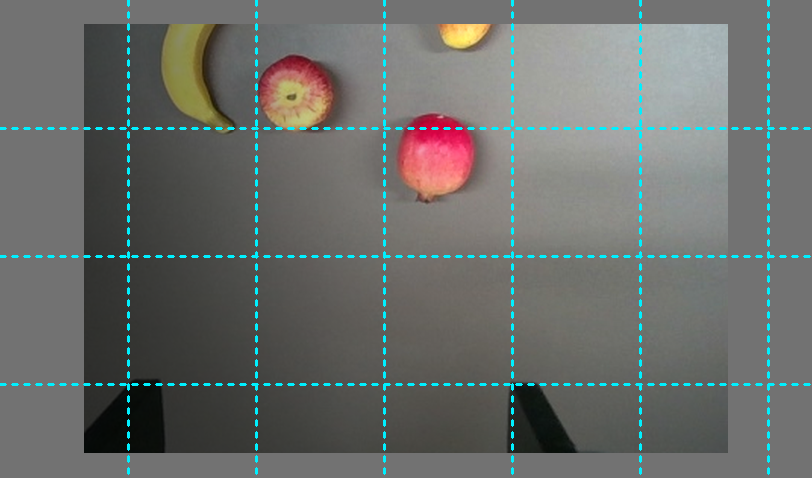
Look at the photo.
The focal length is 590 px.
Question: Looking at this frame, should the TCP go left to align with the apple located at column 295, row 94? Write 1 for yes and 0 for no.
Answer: 1

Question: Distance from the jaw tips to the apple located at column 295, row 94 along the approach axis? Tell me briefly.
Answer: 0.407 m forward.

